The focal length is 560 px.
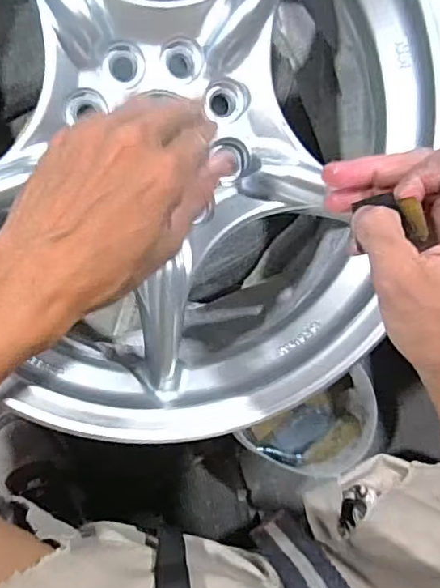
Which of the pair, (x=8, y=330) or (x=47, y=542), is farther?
(x=47, y=542)

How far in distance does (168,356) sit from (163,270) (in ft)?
0.204

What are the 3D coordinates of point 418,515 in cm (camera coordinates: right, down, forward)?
(15.4, 17.7, 45.4)

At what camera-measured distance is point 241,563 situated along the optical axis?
16.49 inches

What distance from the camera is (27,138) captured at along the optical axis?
0.353 m

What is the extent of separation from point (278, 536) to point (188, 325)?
0.630 feet

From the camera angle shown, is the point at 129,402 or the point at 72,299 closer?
the point at 72,299

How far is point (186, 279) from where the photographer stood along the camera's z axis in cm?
38.4

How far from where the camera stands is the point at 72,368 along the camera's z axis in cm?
39.7

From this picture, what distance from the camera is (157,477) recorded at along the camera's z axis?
2.128 ft

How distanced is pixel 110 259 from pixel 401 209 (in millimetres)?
163

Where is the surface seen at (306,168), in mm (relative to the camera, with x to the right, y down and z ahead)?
(55, -82, 393)

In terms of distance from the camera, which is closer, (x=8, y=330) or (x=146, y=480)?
(x=8, y=330)

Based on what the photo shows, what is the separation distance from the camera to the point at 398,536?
44.8 cm

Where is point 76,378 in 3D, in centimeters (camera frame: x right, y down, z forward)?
(-10.5, 6.1, 39.1)

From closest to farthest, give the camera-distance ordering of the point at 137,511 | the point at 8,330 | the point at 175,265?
the point at 8,330
the point at 175,265
the point at 137,511

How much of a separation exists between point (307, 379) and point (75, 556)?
206 mm

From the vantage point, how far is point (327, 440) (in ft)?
2.157

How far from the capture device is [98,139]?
27.6 centimetres

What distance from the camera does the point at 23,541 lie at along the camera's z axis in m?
0.363

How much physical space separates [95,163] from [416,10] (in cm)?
25.4

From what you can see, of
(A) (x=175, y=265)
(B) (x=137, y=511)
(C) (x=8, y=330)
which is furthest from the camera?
(B) (x=137, y=511)

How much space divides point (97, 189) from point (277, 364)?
210 millimetres
